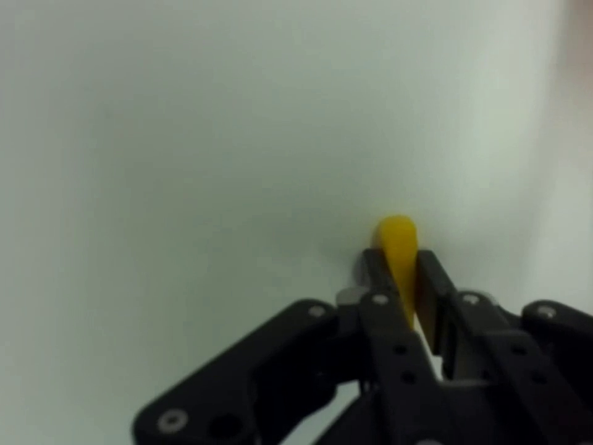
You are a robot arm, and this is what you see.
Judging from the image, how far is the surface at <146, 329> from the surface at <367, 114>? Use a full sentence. The distance from the surface at <146, 329> to the surface at <367, 114> is 119 mm.
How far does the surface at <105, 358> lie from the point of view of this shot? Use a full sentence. Relative to the camera, the surface at <105, 358> sits at a depth of 186 mm.
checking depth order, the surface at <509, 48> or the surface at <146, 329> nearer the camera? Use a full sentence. Between the surface at <146, 329> and the surface at <509, 48>, the nearer to the camera turns out to be the surface at <509, 48>.
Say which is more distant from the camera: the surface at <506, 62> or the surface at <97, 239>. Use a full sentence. Between the surface at <506, 62> and the surface at <97, 239>, the one lying at greater depth is the surface at <97, 239>.
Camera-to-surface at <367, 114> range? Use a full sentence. The distance from the camera to the surface at <367, 114> is 158 mm.
